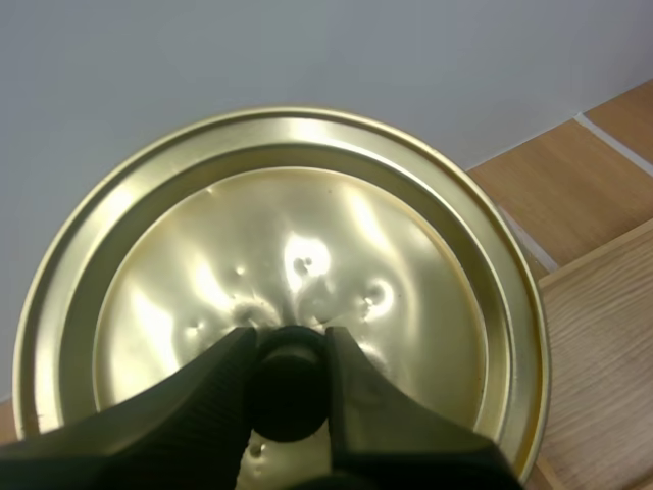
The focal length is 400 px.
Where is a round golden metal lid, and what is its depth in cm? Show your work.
Pixel: (263, 218)
Endpoints: (43, 261), (540, 304)
Size in pixels = sqrt((540 - 43)**2 + (304 - 261)**2) = 499 px
Real size ~ 16.8 cm
Distance from the camera = focal length * real size / size in pixels = 400 * 16.8 / 499 = 13.5 cm
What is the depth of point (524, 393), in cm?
13.3
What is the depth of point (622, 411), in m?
0.30
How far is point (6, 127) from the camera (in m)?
0.20
